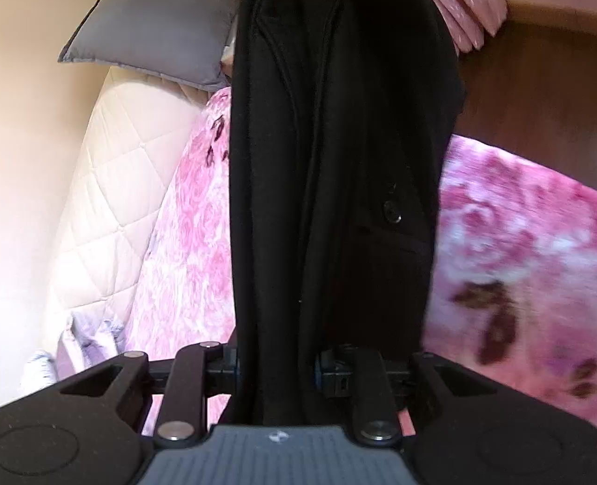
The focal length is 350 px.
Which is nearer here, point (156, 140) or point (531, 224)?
point (531, 224)

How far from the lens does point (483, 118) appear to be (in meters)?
0.734

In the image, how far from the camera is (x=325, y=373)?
96 mm

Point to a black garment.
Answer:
(331,160)

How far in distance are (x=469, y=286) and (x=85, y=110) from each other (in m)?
1.036

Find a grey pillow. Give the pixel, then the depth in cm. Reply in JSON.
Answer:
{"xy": [154, 20], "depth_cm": 67.1}

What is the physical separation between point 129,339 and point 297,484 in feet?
3.100

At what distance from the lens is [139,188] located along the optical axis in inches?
30.73

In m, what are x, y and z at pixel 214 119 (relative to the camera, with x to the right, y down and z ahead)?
(-0.176, -0.263, 0.686)

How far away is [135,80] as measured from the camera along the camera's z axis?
706mm

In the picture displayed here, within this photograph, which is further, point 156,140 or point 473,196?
point 156,140

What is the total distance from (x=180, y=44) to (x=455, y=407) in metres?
0.871

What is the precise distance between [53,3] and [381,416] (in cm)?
120.3

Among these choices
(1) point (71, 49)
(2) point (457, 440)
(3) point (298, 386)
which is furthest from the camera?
(1) point (71, 49)

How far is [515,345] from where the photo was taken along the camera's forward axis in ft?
0.628

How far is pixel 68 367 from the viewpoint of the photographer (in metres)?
0.690

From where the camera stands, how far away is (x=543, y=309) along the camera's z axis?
18.2 cm

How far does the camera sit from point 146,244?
82.9 cm

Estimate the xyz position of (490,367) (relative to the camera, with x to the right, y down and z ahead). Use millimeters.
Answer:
(135, 85, 202)

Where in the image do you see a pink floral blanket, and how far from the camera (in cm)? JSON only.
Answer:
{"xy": [540, 276], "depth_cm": 18.9}
